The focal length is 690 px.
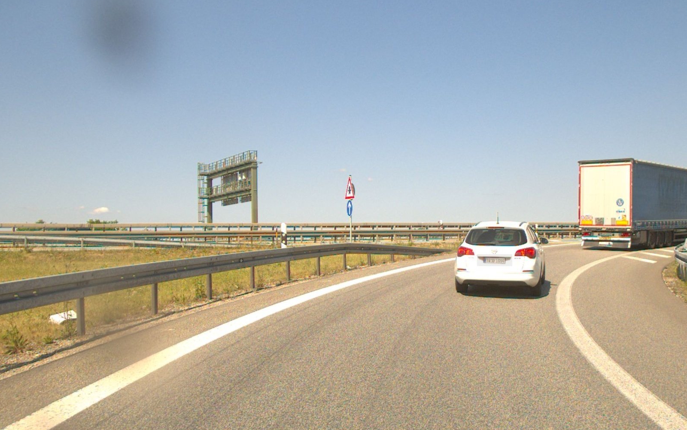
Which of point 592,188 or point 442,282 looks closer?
point 442,282

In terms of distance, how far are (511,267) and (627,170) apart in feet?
65.5

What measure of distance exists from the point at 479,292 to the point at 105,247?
22.4 metres

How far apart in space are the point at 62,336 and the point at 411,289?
762 cm

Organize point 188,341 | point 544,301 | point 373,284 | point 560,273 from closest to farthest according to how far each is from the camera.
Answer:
point 188,341, point 544,301, point 373,284, point 560,273

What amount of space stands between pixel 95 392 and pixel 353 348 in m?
3.07

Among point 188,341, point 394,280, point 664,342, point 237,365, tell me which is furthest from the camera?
point 394,280

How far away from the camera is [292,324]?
31.1 ft

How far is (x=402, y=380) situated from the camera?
260 inches

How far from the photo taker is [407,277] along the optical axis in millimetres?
16979

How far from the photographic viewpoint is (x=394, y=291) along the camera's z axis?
13916mm

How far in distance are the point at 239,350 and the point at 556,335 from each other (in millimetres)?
4222

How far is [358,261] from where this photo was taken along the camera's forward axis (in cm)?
2232

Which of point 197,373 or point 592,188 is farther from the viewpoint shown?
point 592,188

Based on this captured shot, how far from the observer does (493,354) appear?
25.7 feet

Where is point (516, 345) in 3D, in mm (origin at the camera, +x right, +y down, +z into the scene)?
(2106, 1513, 8362)

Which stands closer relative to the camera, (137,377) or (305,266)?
(137,377)

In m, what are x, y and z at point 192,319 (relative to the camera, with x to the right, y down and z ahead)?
(-2.07, 1.37, 9.61)

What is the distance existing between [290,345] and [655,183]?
98.7ft

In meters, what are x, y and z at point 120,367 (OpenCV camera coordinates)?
(-2.15, 1.39, 6.74)

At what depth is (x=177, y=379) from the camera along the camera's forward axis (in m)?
6.35

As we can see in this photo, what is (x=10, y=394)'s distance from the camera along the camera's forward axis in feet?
18.5

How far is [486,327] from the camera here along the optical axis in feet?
32.1
